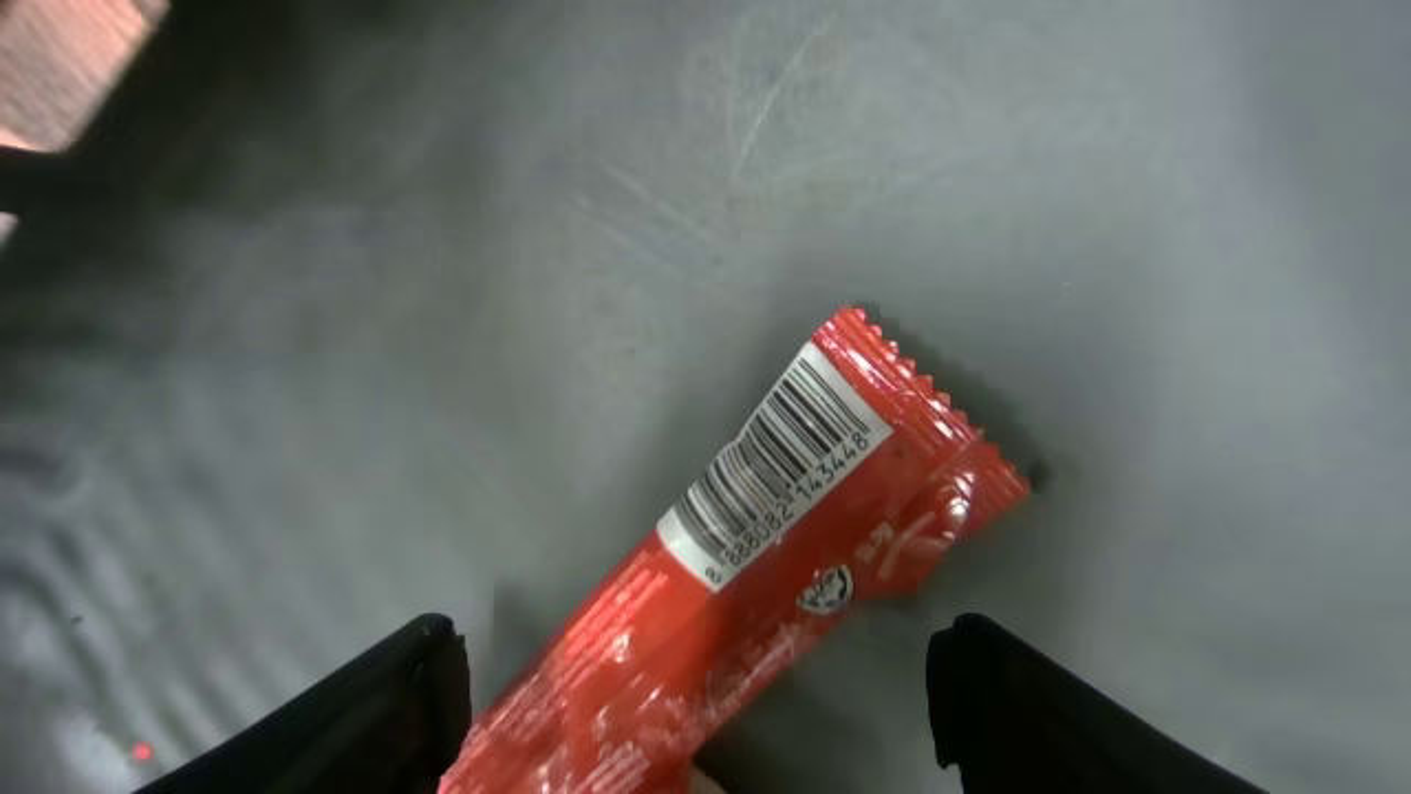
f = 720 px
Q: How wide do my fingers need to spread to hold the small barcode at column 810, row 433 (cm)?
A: roughly 1.3 cm
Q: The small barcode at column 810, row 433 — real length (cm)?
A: It's about 3.3 cm long.
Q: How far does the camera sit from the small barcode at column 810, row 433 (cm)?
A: The camera is 9.2 cm from the small barcode at column 810, row 433.
